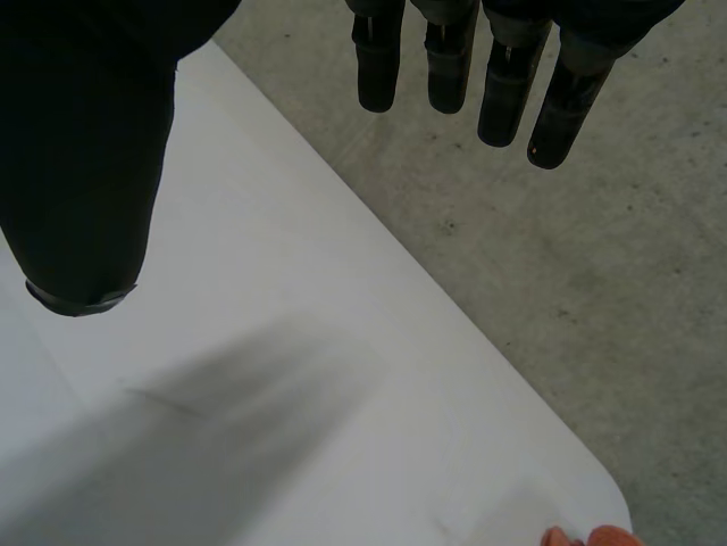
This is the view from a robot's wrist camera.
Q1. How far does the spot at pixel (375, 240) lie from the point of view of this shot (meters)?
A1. The depth is 0.638 m.

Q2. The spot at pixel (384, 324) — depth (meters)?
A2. Roughly 0.477 m.

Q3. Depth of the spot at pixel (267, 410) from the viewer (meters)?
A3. Depth: 0.290 m.

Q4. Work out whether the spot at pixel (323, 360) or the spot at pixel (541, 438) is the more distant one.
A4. the spot at pixel (541, 438)

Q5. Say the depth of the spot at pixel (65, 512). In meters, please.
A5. About 0.182 m from the camera.

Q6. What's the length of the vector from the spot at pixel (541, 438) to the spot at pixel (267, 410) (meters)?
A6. The distance is about 0.404 m.

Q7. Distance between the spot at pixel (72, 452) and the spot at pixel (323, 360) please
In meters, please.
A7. That's roughly 0.193 m.

